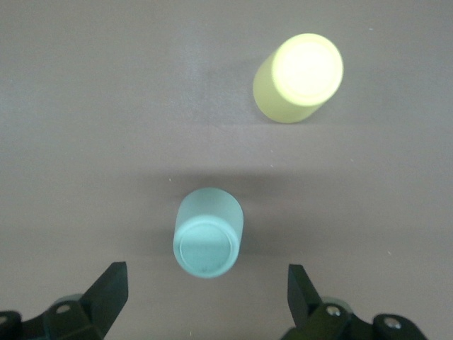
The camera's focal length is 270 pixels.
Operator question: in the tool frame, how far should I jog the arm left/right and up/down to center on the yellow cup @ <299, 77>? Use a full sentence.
To center the yellow cup @ <299, 77> on the tool axis, the gripper moves 6.8 cm to the right and 12.7 cm up.

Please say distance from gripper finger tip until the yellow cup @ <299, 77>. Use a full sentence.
The gap from the gripper tips to the yellow cup @ <299, 77> is around 15.8 cm.

